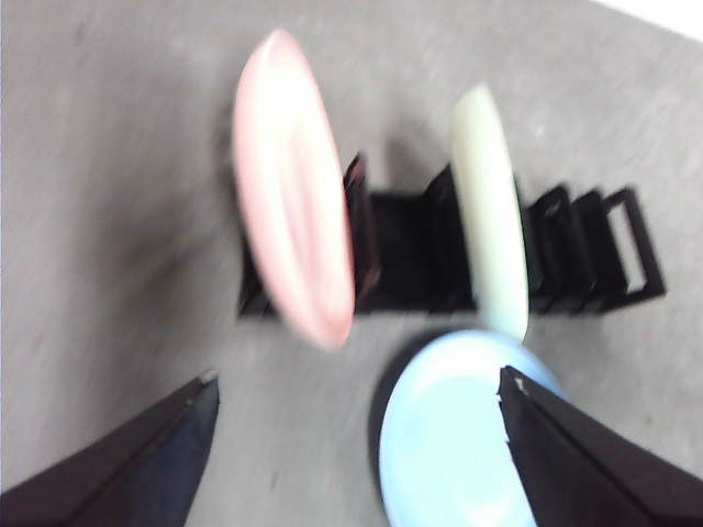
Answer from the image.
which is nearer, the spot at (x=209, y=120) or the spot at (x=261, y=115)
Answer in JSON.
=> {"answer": "spot at (x=261, y=115)"}
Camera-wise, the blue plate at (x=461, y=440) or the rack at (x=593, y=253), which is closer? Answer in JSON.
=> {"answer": "blue plate"}
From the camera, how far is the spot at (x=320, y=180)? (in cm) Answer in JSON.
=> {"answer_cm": 37.7}
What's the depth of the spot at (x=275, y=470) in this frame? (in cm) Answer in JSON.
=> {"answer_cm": 35.4}
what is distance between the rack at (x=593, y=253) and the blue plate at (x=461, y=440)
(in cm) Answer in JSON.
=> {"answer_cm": 22.8}
